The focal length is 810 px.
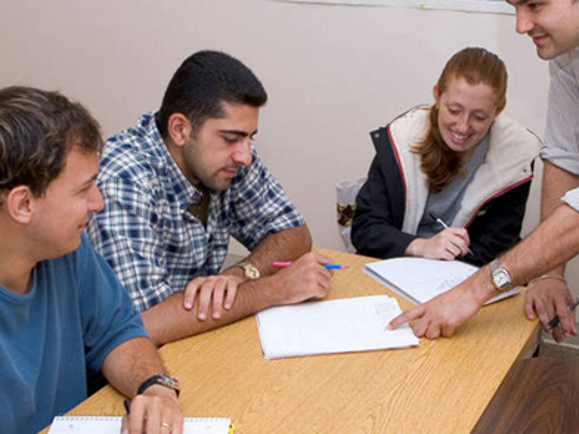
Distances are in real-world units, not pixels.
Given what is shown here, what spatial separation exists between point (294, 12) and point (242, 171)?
1.41m

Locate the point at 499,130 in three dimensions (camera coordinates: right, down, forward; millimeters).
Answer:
(619, -254, 2387)

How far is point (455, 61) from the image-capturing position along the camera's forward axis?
2.31 meters

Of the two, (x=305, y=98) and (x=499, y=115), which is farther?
(x=305, y=98)

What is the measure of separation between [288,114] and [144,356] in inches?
84.0

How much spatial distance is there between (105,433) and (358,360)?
1.63 feet

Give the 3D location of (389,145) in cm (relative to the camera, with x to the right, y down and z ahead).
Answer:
(30, -21, 244)

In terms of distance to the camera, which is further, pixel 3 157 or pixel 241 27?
pixel 241 27

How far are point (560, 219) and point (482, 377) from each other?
15.5 inches

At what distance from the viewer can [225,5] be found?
348 cm

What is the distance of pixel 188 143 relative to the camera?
192cm

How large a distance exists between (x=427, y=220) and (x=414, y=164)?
0.19 m

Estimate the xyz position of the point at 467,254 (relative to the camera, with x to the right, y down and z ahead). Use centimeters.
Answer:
(51, 11, 231)

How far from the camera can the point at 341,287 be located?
6.23 ft

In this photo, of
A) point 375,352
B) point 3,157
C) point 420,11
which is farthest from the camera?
point 420,11

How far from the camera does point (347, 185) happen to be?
265cm

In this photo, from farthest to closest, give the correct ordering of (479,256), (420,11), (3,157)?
(420,11), (479,256), (3,157)

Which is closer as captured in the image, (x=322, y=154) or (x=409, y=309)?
(x=409, y=309)

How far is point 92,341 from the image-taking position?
5.04ft

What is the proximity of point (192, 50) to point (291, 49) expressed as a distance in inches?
19.9

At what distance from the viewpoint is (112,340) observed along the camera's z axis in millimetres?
1537

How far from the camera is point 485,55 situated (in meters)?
2.28

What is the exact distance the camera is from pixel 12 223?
1.25 metres
